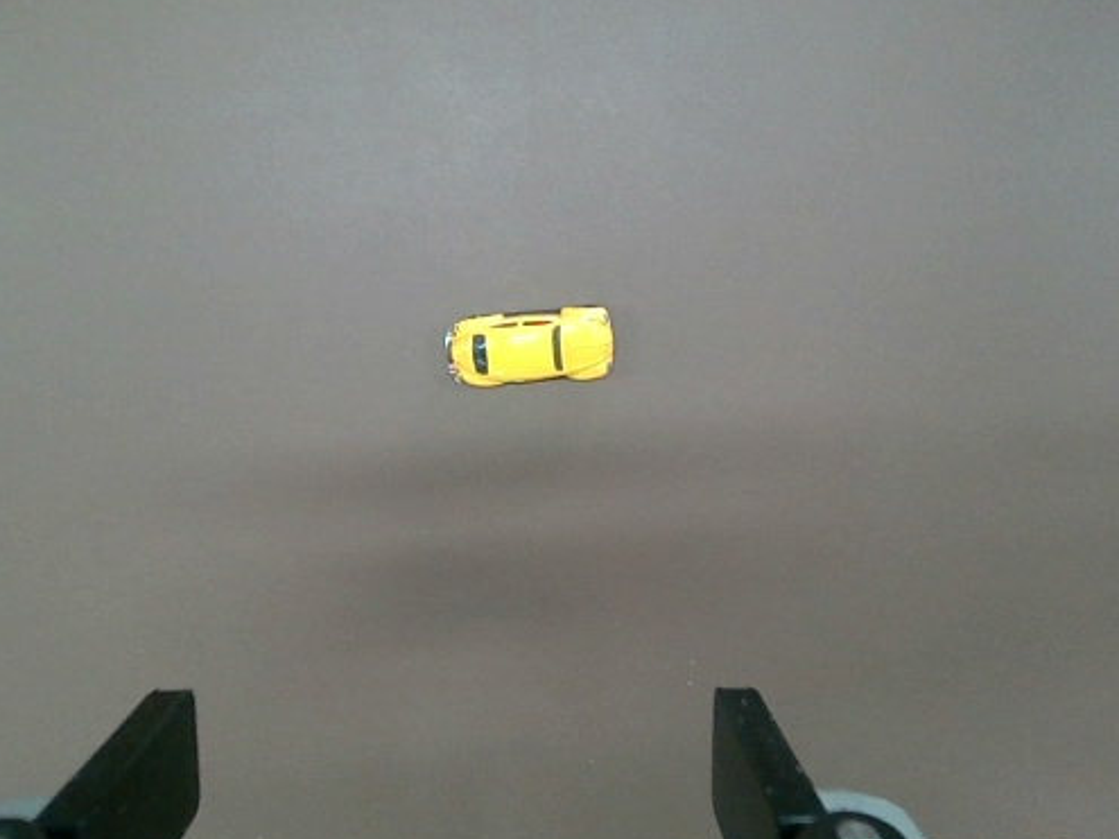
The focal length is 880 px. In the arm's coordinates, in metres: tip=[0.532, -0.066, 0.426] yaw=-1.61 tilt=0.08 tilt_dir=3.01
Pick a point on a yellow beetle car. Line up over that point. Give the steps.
Yellow beetle car: pixel (530, 347)
Where the gripper would land: (501, 363)
Offset right in the picture ≈ 0.019 m
Offset up in the picture ≈ 0.010 m
Picture right, in the arm's axes = (cos(yaw), sin(yaw)) = (cos(-1.61), sin(-1.61)) = (-0.039, -0.999)
Picture up, in the arm's axes = (-sin(yaw), cos(yaw)) = (0.999, -0.039)
Move = offset right × picture right + offset up × picture up = 0.019 × (-0.039, -0.999) + 0.010 × (0.999, -0.039) = (0.009, -0.019) m
New position = tip + move = (0.532, -0.066) + (0.009, -0.019) = (0.541, -0.085) m
Length of the move = √(0.009² + (-0.019)²) = 0.021 m
Lined up before the move (within 0.02 m)? 0.021 ≥ 0.02, so no
